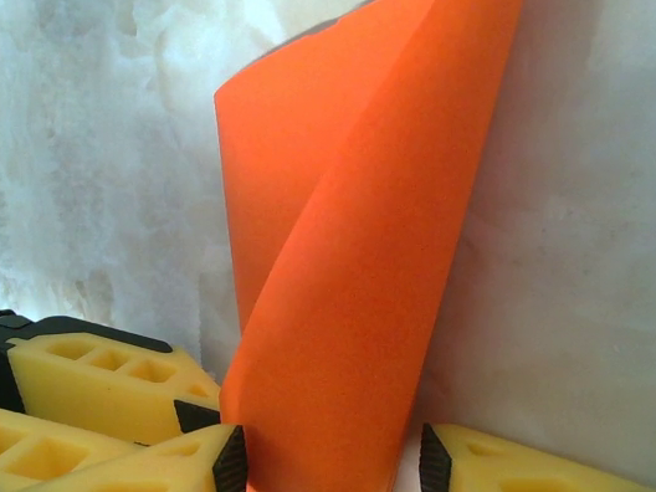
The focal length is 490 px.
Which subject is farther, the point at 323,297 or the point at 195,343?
the point at 195,343

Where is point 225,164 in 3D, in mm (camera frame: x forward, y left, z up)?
(125, 26, 21)

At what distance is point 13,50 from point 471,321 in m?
0.26

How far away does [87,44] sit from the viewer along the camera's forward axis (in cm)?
17.9

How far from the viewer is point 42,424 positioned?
0.309 feet

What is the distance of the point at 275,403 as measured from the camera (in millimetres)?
78

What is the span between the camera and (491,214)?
0.263 feet

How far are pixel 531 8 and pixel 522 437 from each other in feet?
0.22

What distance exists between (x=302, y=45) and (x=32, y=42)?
0.581 ft

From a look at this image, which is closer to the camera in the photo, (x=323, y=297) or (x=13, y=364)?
(x=323, y=297)

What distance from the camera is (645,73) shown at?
6.3 centimetres

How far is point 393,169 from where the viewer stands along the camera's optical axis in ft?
0.22

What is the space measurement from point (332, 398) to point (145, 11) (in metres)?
0.13

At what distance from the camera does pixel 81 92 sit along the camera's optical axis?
0.617ft

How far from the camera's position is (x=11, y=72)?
0.796 feet

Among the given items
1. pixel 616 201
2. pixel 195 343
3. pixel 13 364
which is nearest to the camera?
pixel 616 201

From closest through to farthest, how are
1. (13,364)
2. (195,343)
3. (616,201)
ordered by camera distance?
1. (616,201)
2. (13,364)
3. (195,343)

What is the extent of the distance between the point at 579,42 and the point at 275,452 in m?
0.08

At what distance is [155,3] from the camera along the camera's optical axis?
143 mm

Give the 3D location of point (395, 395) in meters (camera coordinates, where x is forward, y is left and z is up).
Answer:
(0.074, -0.010, -0.023)

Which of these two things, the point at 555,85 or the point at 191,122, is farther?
the point at 191,122

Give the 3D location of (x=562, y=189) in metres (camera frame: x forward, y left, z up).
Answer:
(0.072, -0.035, 0.008)

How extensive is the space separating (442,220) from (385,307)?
15mm
